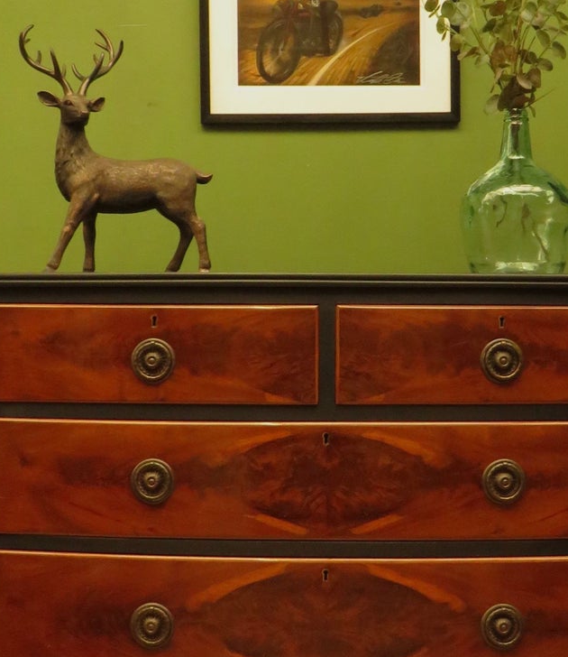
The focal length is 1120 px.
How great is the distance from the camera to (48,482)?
1.86 meters

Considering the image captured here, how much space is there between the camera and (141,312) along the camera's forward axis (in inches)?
72.9

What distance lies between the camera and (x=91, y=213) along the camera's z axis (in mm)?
2047

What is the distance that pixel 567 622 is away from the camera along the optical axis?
180 centimetres

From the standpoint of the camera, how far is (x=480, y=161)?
2.50 m

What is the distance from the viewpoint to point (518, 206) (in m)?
1.99

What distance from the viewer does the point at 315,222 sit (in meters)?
2.52

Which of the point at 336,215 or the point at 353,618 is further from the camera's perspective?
the point at 336,215

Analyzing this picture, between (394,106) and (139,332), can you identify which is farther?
(394,106)

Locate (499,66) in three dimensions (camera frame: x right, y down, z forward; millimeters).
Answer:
(390, -475, 2022)

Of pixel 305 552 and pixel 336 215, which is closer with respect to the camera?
pixel 305 552

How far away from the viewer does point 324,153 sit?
252 cm

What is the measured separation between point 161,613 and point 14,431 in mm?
382

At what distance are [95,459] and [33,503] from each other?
125 millimetres

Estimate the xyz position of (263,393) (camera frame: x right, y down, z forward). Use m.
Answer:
(-0.03, 0.11, 1.83)

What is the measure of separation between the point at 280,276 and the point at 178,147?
818 millimetres

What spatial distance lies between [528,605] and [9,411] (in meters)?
0.91

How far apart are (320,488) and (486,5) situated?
0.93 m

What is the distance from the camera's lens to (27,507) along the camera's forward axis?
1.86 meters

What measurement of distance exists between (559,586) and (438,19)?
1068 mm

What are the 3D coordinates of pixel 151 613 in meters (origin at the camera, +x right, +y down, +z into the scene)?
(-0.21, 0.46, 1.82)
